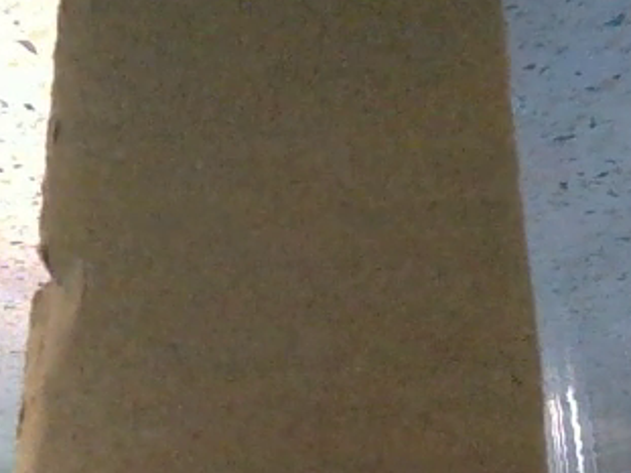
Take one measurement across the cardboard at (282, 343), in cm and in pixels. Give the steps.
Physical span: about 3.8 cm
Edges: (31, 343), (534, 343)
Span in the image = 534 - 31 = 503 px
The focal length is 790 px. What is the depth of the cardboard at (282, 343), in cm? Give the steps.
Depth = focal length * physical span / span in the image = 790 * 3.8 / 503 = 6.0 cm
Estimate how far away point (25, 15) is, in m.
0.116
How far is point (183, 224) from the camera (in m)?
0.060
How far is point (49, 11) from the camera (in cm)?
11.6
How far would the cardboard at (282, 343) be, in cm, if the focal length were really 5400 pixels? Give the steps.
Depth = focal length * physical span / span in the image = 5400 * 3.8 / 503 = 40.8 cm
